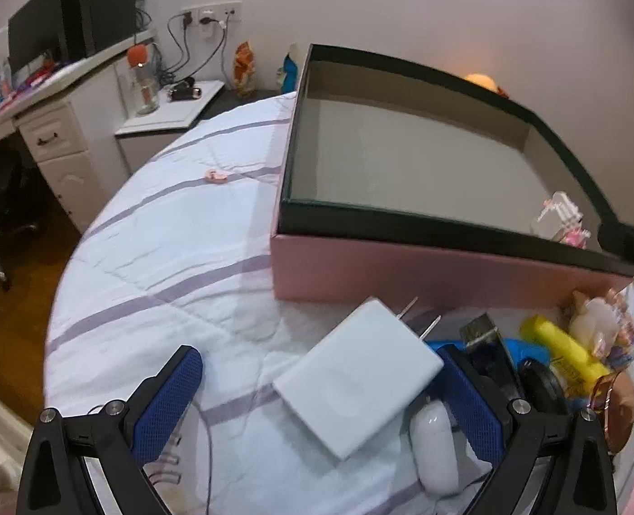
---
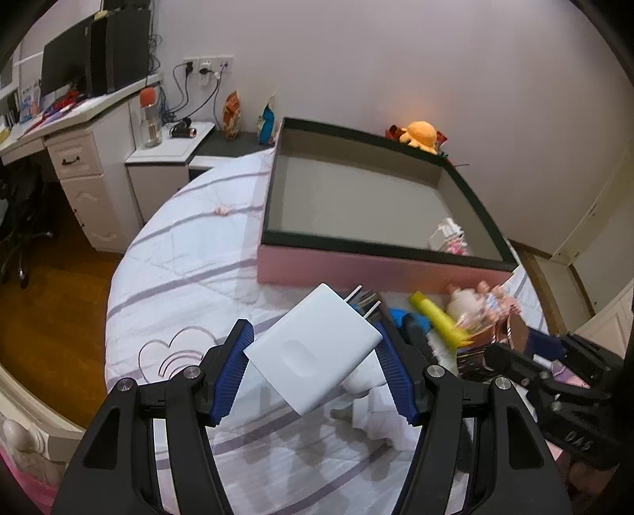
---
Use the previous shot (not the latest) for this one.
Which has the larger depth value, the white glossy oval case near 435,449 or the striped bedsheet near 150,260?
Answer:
Farther: the striped bedsheet
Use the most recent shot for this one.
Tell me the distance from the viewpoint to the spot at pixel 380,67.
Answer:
The depth is 80.5 cm.
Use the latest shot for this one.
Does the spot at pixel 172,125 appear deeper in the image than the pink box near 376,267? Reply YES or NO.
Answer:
YES
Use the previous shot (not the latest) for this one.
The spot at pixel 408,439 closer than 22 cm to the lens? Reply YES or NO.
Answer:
YES
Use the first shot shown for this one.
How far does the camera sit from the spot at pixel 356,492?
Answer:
Maybe 7.9 cm.
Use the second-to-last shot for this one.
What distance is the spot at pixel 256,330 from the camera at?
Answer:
Roughly 11.5 cm from the viewpoint.
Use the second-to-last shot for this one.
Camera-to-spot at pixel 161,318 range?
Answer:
About 11.0 cm.
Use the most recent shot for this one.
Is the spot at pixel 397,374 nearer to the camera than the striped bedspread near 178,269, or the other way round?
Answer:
The spot at pixel 397,374 is closer to the camera.
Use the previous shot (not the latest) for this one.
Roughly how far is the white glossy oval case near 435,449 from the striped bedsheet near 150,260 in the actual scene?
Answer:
The distance is about 15.6 cm.
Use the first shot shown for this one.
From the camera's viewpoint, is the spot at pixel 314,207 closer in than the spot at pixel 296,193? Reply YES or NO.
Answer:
YES
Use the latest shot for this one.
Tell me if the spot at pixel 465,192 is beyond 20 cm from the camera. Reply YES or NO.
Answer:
YES
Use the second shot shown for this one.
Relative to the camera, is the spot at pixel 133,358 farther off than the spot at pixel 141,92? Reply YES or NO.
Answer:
NO
